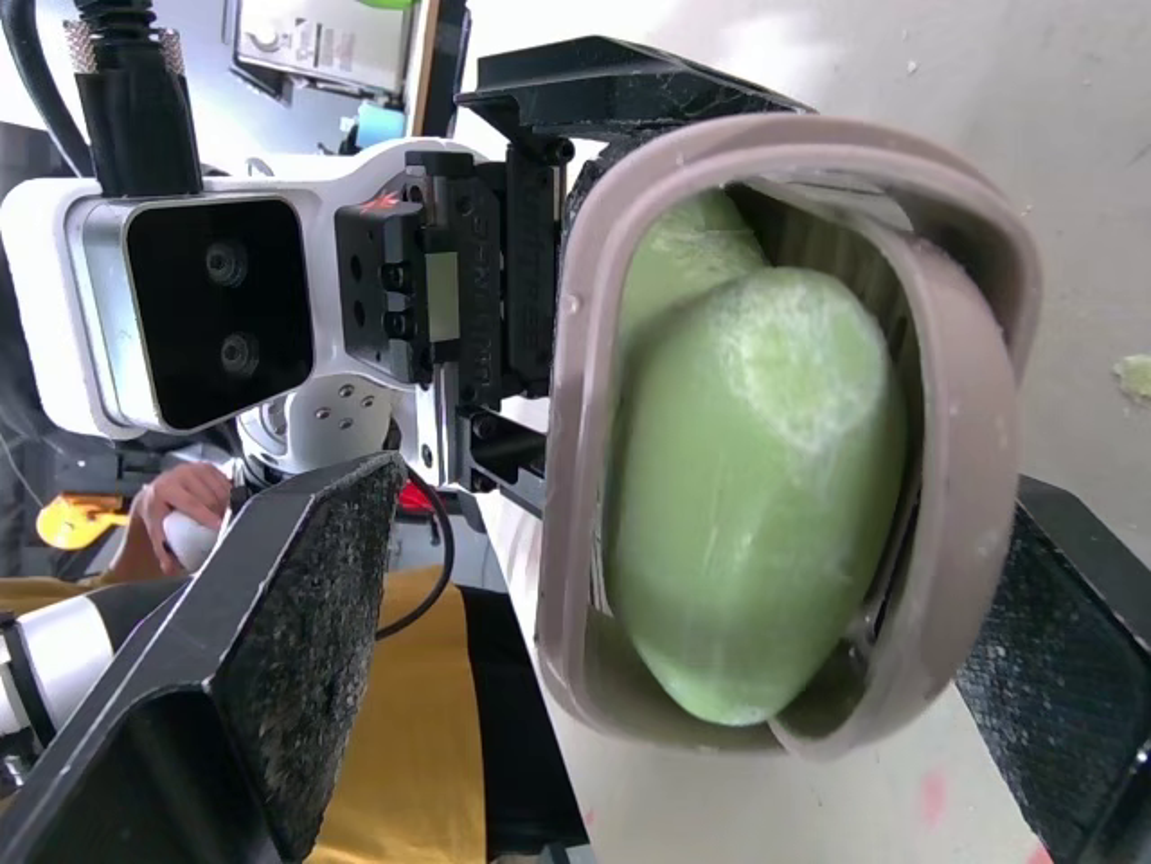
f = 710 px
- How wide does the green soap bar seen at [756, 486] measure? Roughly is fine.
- 24 millimeters
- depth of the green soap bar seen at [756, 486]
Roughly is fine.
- 58 millimeters
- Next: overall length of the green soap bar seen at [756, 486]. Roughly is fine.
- 42 millimeters
